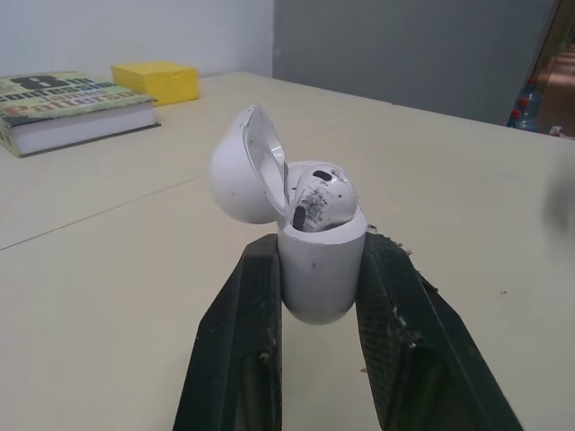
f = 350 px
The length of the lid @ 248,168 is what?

26 mm.

